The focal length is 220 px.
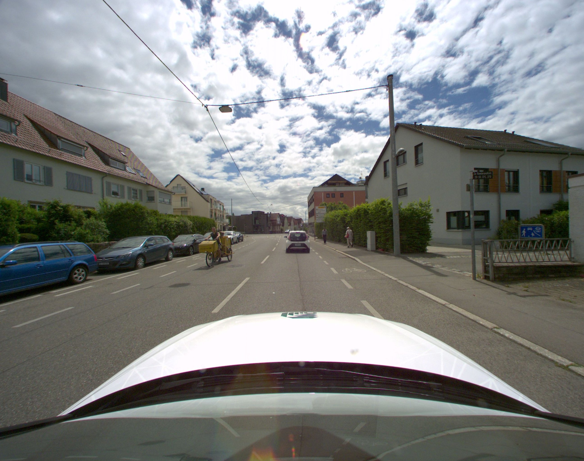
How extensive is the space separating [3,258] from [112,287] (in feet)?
7.62

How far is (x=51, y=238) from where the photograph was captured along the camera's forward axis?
12.3 meters

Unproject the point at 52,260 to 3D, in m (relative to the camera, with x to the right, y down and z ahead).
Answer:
(-7.23, 0.93, 6.48)

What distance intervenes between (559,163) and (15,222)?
32.2 metres

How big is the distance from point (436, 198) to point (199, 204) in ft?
134

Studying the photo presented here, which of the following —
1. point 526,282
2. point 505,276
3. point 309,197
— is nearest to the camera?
point 526,282

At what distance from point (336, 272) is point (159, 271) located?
7323 millimetres

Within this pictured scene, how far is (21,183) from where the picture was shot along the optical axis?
15753 millimetres

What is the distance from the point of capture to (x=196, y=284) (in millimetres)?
6364

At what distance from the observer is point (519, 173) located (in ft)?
51.0

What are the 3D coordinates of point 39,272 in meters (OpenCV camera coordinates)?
(-7.22, 1.21, 6.16)

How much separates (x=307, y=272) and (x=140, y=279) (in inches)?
232

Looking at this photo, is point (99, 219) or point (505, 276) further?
point (99, 219)

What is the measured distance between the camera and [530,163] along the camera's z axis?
15746mm

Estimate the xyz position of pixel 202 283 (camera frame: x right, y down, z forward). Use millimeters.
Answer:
(-2786, 1598, 6527)

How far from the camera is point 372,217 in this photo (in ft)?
45.7

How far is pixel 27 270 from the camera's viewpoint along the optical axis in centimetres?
585

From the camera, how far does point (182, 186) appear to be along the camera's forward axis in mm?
43672

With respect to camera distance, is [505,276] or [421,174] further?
[421,174]

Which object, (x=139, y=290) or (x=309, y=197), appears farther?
(x=309, y=197)

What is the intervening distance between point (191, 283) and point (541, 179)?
24.0 meters

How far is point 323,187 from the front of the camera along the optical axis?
47.0 metres

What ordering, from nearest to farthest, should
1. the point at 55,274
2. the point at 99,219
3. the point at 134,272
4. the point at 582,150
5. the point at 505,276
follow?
the point at 505,276 < the point at 55,274 < the point at 134,272 < the point at 99,219 < the point at 582,150
